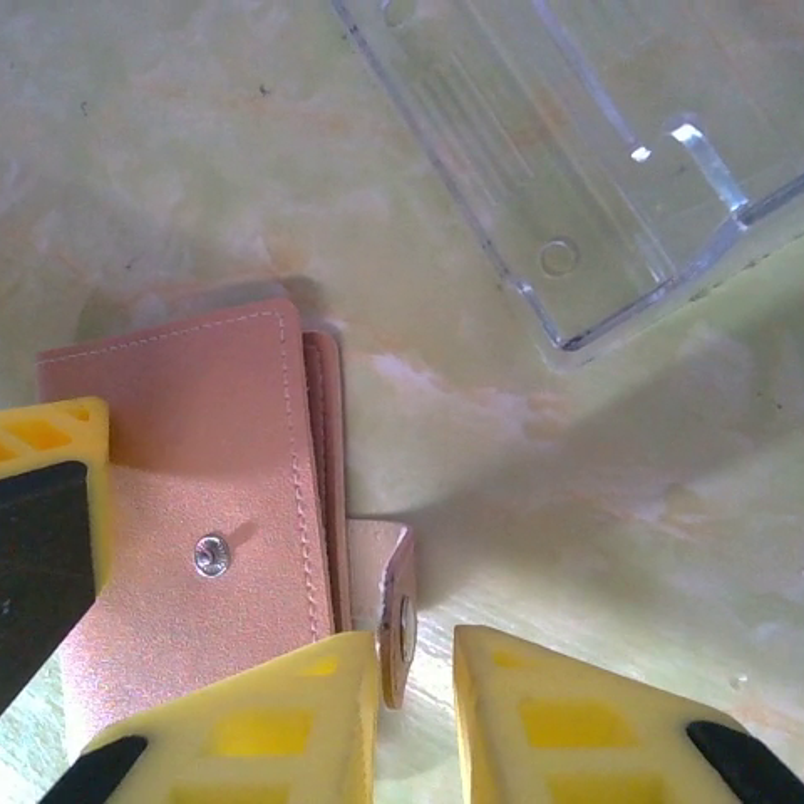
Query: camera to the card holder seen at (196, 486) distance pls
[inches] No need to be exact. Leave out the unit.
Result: 6
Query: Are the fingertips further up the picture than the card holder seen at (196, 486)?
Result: no
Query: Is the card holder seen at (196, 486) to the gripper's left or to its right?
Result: left
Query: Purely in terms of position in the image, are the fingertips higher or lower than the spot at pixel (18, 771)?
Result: higher
